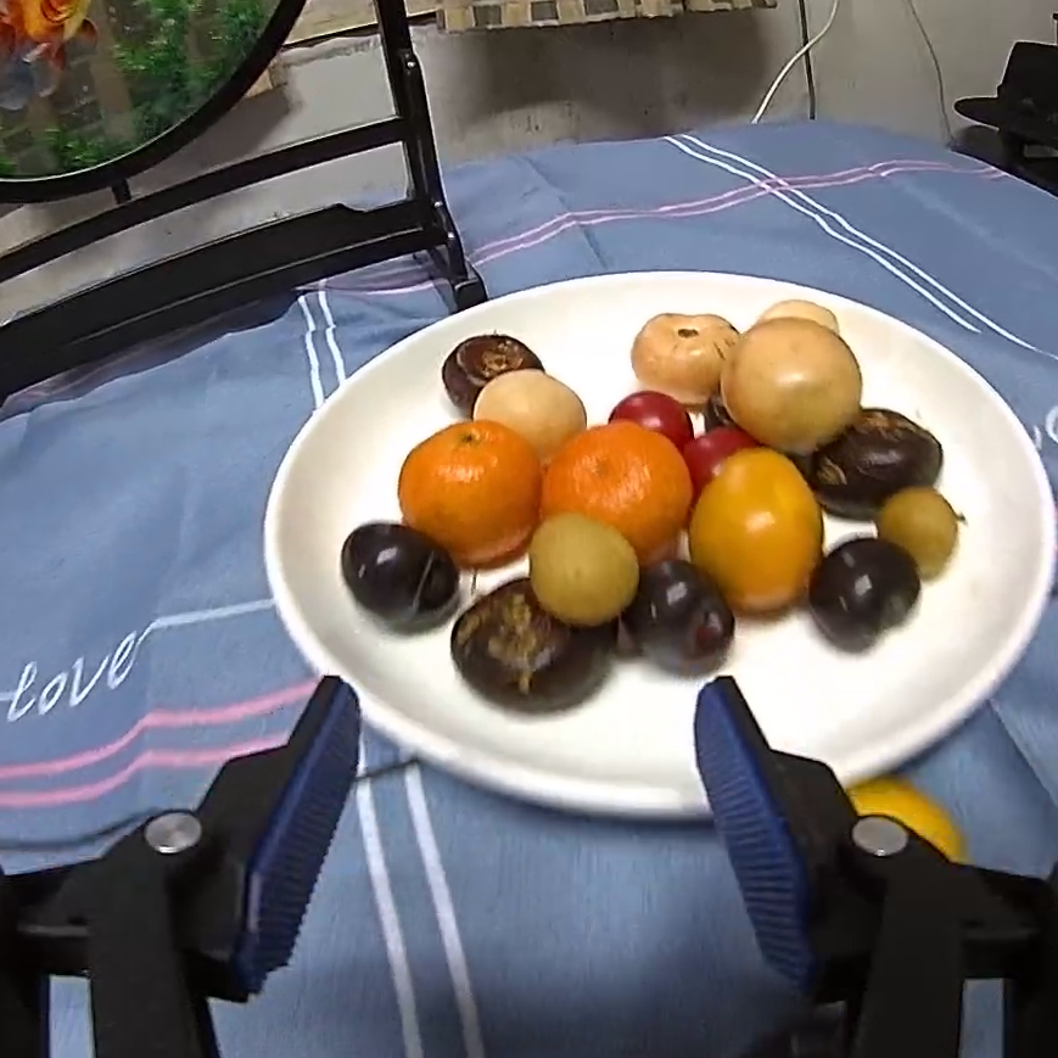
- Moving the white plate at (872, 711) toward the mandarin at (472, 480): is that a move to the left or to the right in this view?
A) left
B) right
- A)
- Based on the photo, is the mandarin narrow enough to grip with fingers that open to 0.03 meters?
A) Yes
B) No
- B)
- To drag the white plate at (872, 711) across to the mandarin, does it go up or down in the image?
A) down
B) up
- B)
